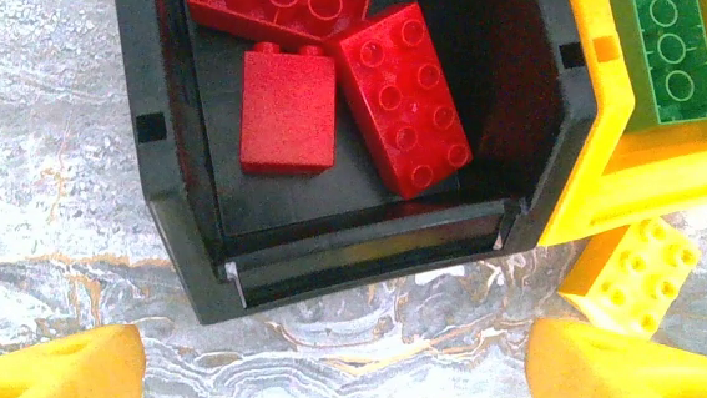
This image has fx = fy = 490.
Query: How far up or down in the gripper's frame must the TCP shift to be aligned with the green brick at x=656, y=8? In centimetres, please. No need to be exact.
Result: up by 4 centimeters
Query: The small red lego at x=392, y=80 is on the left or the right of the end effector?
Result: right
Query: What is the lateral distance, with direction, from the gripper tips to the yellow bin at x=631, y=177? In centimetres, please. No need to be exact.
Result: right by 10 centimeters
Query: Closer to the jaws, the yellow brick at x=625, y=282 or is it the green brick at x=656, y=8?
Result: the yellow brick
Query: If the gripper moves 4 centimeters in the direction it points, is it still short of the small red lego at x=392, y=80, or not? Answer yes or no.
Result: yes
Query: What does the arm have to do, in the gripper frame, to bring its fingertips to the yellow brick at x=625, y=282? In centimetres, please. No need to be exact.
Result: right by 12 centimeters; down by 5 centimeters; forward by 9 centimeters
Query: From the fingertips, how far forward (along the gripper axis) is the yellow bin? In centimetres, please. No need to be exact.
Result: approx. 8 centimeters
